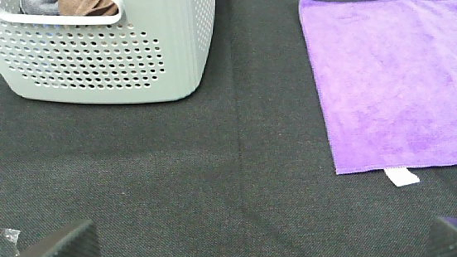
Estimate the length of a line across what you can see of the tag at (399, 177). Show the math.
True size: about 3.1 cm
Edge pixels: (388, 177), (418, 177)
Size in pixels = 418 - 388 = 30 px
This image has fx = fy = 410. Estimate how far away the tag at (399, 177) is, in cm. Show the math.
Distance from the camera = focal length * true size / size in pixels = 410 * 3.1 / 30 = 42.4 cm
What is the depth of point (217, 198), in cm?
40.9
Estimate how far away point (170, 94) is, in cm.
48.1
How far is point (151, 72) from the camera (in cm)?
45.0
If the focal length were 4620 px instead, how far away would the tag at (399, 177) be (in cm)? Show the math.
Distance from the camera = focal length * true size / size in pixels = 4620 * 3.1 / 30 = 477.4 cm
